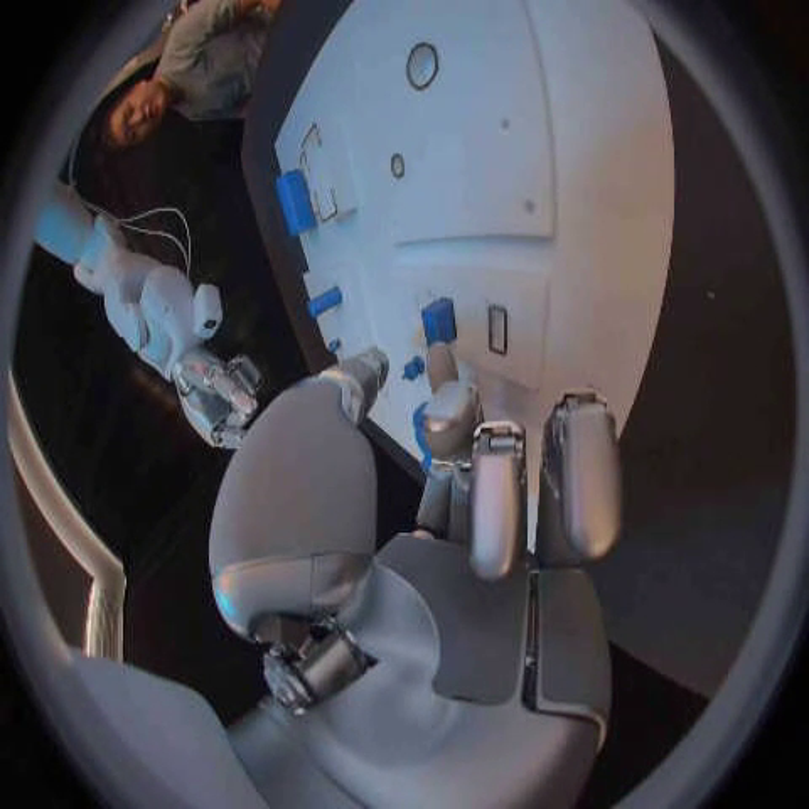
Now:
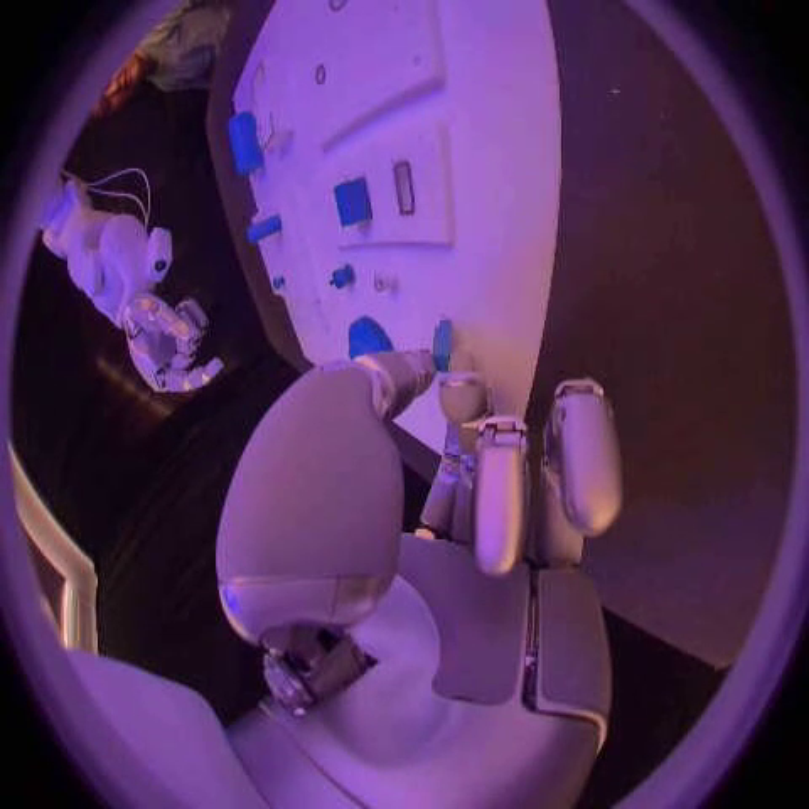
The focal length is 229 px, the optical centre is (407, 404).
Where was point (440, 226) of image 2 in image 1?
[531, 374]
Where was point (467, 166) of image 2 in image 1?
[566, 330]
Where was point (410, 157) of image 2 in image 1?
[508, 305]
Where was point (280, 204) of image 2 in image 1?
[340, 278]
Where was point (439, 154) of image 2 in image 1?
[540, 312]
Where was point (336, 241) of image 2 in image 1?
[409, 338]
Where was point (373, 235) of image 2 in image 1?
[456, 353]
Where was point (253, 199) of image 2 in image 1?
[304, 258]
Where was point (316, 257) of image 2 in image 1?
[382, 340]
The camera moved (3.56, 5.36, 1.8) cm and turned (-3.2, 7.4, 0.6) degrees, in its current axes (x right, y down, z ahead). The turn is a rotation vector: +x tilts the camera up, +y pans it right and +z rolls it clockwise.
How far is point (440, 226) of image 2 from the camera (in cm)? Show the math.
Match in image 1: (531, 374)
Lens distortion: too large to triangulate
Estimated depth: about 10.4 cm
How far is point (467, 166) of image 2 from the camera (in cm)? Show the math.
Match in image 1: (566, 330)
Lens distortion: too large to triangulate
Estimated depth: about 8.2 cm
